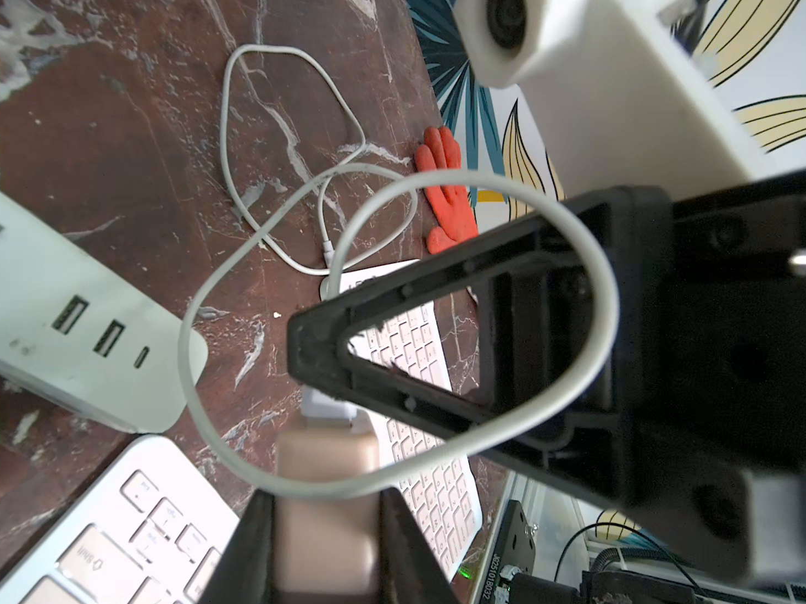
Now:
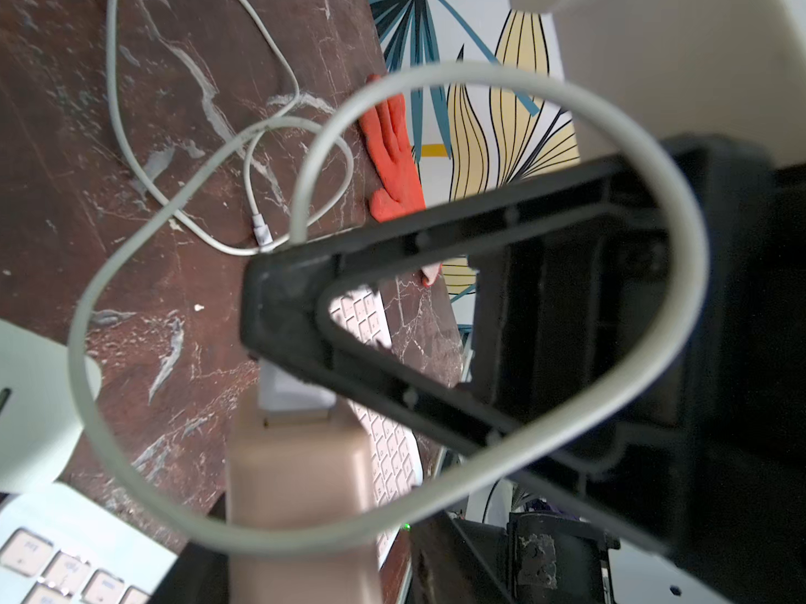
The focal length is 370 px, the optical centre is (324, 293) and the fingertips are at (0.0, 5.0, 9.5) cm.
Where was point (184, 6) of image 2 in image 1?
[277, 76]
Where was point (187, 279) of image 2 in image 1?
[269, 290]
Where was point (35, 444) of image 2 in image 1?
[159, 395]
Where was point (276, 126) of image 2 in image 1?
[343, 171]
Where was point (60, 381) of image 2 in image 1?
[175, 356]
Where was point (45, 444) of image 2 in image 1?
[165, 396]
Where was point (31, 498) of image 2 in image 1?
[147, 447]
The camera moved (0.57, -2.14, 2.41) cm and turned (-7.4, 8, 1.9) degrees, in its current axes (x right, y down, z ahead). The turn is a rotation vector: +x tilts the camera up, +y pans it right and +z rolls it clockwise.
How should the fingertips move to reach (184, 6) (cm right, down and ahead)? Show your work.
Match in image 1: (277, 76)
Lens distortion: small
Without the rotation = (277, 76) rotated by (7.4, -8, -1.9) degrees = (207, 0)
Shift in x = 207 - 184 = 23 px
Pixels from centre = 207 - 324 = -117 px
Depth = (focal length * move right - pixels from centre * move ahead) / shift = (370 * 0.57 - (-117) * 2.41) / 23 = (210.9 - (-281.97)) / 23 = 492.87 / 23 = 21.4 cm
Right of the camera ~ -8.2 cm
Down from the camera ~ -15.6 cm
Offset = (right, down, depth) - fingertips = (-8.2, -15.6, 21.4) - (0.0, 5.0, 9.5) = (-8.2, -20.6, 11.9) cm
Would closing now pinch that exact spot? no
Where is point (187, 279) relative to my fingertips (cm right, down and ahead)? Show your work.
Match in image 1: (269, 290)
Lens distortion: small
Without the rotation = (269, 290) rotated by (7.4, -8, -1.9) degrees = (213, 244)
Shift in y = 244 - 279 = -35 px
Pixels from centre = 244 - 293 = -49 px
Depth = (focal length * move down - pixels from centre * move ahead) / shift = (370 * (-2.14) - (-49) * 2.41) / (-35) = (-791.8 - (-118.09)) / (-35) = -673.71 / (-35) = 19.2 cm
Right of the camera = (x - centre x) * depth / focal length = (187 - 324) * 19.2 / 370 = -7.1 cm
Down from the camera = (y - centre y) * depth / focal length = (279 - 293) * 19.2 / 370 = -0.7 cm
Offset = (right, down, depth) - fingertips = (-7.1, -0.7, 19.2) - (0.0, 5.0, 9.5) = (-7.1, -5.7, 9.7) cm
Would closing now pinch that exact spot? no
